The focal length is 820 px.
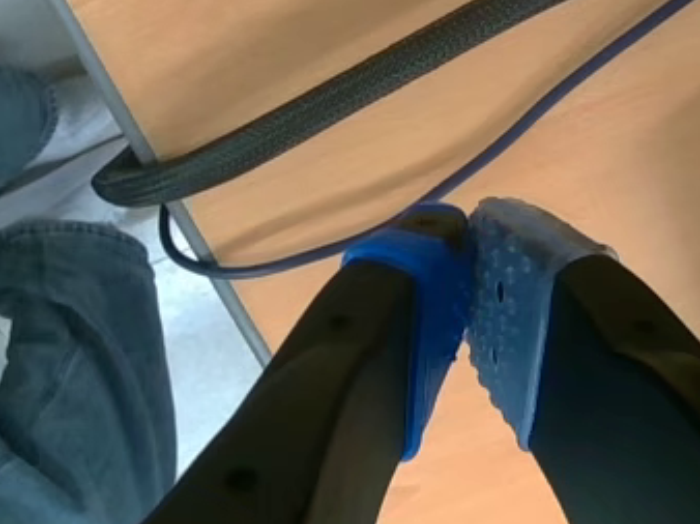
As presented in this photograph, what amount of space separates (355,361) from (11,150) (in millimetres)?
923

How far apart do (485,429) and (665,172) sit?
149mm

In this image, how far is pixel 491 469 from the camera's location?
40.7 centimetres

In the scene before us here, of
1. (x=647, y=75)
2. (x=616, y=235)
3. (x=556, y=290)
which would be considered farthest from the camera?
(x=616, y=235)

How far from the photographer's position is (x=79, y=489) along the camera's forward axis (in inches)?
31.32

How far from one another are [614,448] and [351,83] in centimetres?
21.0

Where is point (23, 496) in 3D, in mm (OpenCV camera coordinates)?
(-292, 209, 761)

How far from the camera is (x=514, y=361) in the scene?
116 millimetres

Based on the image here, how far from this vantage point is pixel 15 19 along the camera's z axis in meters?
1.00

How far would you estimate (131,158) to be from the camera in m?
0.34

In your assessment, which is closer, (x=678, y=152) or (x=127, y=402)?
(x=678, y=152)

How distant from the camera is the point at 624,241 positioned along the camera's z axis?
0.34 m

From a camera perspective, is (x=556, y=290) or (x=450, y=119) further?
(x=450, y=119)

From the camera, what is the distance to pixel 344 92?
0.925 feet

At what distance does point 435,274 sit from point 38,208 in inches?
38.41

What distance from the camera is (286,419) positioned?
77mm

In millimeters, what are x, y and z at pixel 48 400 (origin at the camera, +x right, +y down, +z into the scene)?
(-301, 138, 844)

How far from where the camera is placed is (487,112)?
0.31 meters

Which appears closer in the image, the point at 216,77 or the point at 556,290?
the point at 556,290

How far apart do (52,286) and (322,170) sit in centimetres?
70.9

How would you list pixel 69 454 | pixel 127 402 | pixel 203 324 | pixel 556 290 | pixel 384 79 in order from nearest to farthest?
pixel 556 290, pixel 384 79, pixel 69 454, pixel 127 402, pixel 203 324

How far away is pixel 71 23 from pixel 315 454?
10.53 inches

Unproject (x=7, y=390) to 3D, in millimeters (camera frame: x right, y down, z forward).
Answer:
(-351, 131, 865)
